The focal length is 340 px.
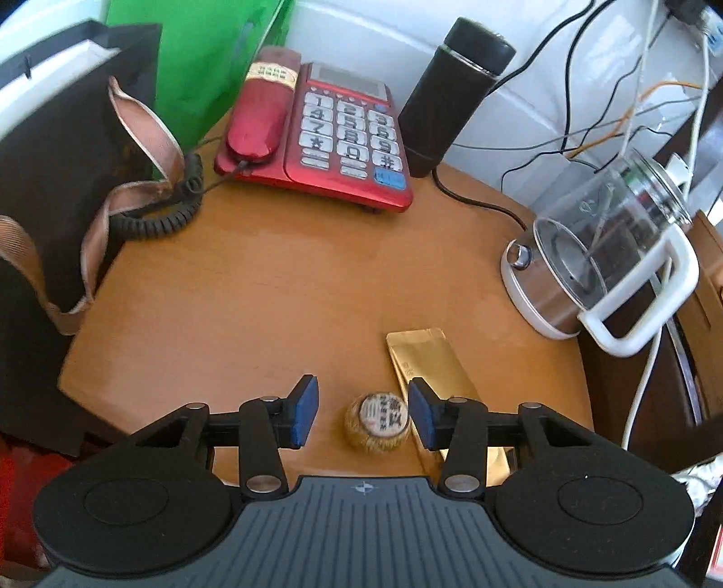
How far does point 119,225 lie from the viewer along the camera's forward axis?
7.34 inches

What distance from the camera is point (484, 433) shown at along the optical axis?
77 millimetres

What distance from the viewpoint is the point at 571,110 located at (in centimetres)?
34.3

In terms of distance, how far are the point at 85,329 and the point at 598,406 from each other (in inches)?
18.39

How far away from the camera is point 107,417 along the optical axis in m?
0.141

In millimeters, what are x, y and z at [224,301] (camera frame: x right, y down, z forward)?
(-91, -3, 208)

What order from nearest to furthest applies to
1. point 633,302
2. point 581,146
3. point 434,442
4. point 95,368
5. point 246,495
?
point 246,495
point 434,442
point 95,368
point 633,302
point 581,146

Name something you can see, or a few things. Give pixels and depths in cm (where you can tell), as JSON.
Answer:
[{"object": "red telephone", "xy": [325, 131], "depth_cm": 27.5}, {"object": "black paper bag", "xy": [58, 181]}, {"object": "packet", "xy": [429, 362], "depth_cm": 24.4}, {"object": "glass kettle", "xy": [601, 262]}, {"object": "ball", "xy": [377, 422], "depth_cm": 17.3}, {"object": "black flask", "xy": [452, 90], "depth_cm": 28.4}]

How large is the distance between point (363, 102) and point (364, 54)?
4.19 inches

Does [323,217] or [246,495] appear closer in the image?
[246,495]

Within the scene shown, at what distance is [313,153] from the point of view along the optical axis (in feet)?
0.848

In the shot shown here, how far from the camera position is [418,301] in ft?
0.906

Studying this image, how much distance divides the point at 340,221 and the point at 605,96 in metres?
0.407

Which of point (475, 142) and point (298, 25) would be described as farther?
point (475, 142)

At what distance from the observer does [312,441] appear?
0.186 metres

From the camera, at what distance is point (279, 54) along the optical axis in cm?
26.2

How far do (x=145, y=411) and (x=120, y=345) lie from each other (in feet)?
0.145

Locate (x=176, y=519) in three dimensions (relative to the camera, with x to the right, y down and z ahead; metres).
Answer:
(-0.034, 0.039, 0.045)
